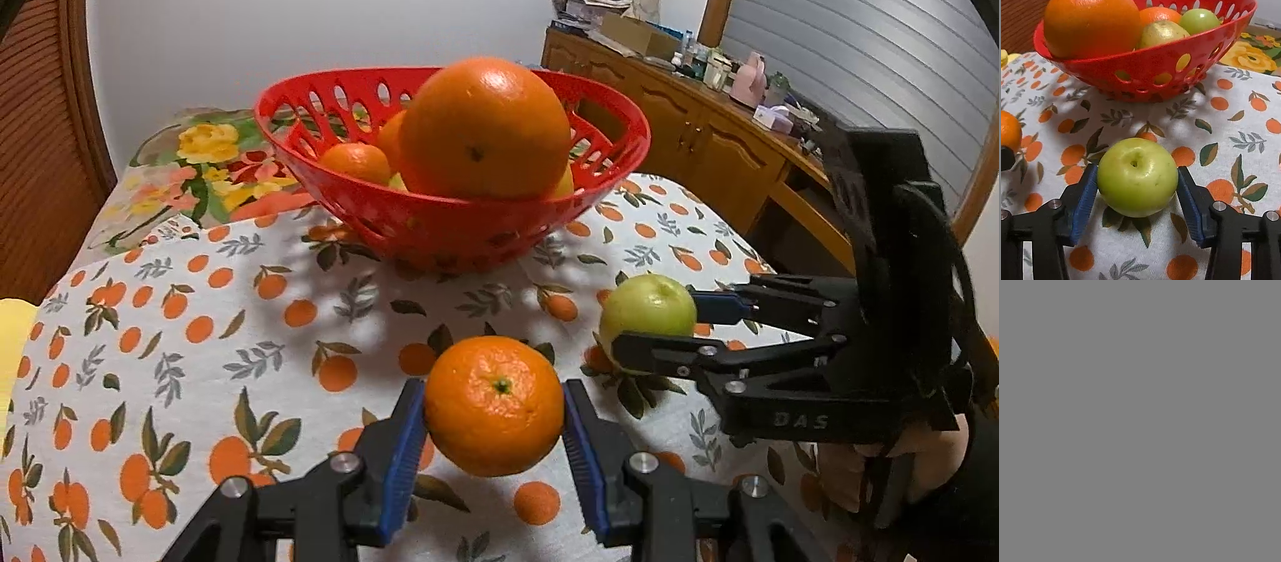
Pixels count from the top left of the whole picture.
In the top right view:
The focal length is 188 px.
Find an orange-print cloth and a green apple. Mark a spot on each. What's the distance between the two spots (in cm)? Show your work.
Orange-print cloth: pixel (1279, 162), depth ≈ 13.0 cm
Green apple: pixel (1138, 177), depth ≈ 9.5 cm
Difference in the image plane ≈ 12.8 cm
Depth difference = 13.0 - 9.5 = 3.5 cm
Total distance = sqrt(difference in the image plane^2 + depth difference^2) = sqrt(12.8^2 + 3.5^2) = 13.3 cm
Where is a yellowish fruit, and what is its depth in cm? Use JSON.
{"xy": [1164, 34], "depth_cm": 14.8}
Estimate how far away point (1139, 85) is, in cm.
14.7
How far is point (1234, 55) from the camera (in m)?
0.73
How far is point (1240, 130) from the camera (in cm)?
16.3
